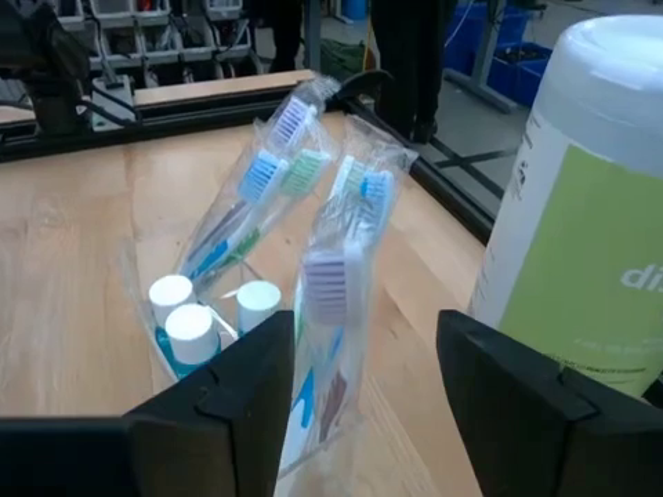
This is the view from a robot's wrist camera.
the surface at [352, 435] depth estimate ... 0.27 m.
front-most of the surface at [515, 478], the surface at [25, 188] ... The surface at [515, 478].
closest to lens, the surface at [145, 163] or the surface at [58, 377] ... The surface at [58, 377].
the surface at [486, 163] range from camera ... 2.24 m.
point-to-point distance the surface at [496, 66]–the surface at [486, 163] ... 1.03 m.
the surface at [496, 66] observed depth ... 2.88 m.
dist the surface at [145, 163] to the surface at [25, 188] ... 0.13 m.
